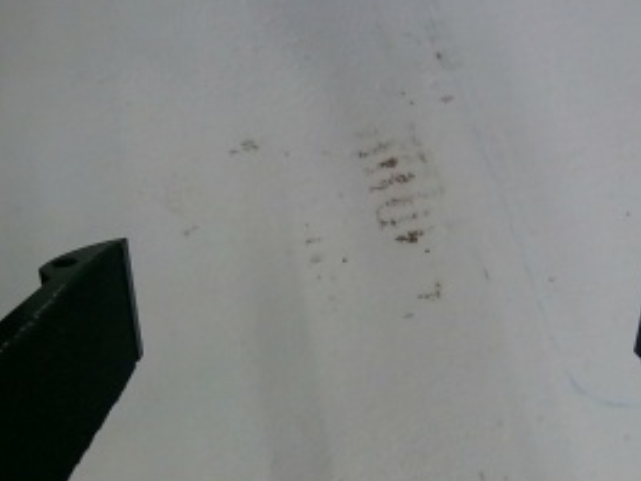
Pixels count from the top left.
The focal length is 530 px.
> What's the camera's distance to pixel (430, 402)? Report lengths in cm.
26.9 cm.
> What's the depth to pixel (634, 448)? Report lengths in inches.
10.9 in.
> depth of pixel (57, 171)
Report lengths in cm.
27.8 cm.
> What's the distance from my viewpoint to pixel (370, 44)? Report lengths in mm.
330 mm.
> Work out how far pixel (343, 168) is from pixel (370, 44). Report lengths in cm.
9.0 cm.
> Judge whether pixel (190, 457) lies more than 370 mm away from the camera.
No.
